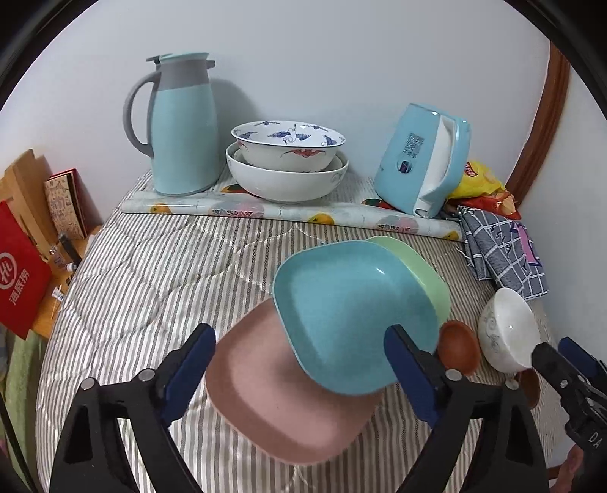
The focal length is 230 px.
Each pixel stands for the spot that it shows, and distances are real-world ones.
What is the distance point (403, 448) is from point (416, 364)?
0.173 meters

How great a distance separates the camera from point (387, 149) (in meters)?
0.371

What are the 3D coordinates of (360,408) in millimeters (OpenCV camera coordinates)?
(53, 126, 172)

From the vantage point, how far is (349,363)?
0.574 feet

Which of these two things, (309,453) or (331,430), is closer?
(309,453)

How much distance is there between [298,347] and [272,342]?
0.051 meters

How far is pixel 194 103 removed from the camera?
10.02 inches

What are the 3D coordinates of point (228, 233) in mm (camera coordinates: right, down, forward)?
(-98, -41, 307)

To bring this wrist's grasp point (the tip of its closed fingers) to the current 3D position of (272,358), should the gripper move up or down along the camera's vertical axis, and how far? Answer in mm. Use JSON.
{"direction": "down", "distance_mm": 53}

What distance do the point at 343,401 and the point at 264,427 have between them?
0.073 meters

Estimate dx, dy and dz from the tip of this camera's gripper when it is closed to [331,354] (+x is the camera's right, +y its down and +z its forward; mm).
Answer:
(26, 40, 51)

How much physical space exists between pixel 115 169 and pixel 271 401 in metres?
0.606

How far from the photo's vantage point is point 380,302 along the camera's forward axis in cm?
21.6

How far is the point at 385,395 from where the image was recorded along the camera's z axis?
19.6 cm

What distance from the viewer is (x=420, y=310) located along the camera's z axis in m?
0.200

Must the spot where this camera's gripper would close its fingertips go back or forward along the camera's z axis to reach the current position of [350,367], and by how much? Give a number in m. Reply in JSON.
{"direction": "forward", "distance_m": 0.041}

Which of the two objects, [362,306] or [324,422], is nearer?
[324,422]

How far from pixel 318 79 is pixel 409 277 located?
380 mm

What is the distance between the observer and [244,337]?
0.668 ft

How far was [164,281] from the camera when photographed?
246 mm

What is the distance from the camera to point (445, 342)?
0.225 meters

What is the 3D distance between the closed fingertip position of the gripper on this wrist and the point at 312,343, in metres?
0.063

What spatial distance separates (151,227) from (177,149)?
0.409 ft

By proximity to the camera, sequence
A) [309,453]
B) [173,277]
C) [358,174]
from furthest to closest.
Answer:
[358,174], [173,277], [309,453]

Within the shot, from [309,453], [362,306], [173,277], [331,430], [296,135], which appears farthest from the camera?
[296,135]

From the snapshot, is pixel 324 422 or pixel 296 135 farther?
pixel 296 135

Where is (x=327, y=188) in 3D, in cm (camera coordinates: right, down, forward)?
(4.0, -10.8, 32.0)
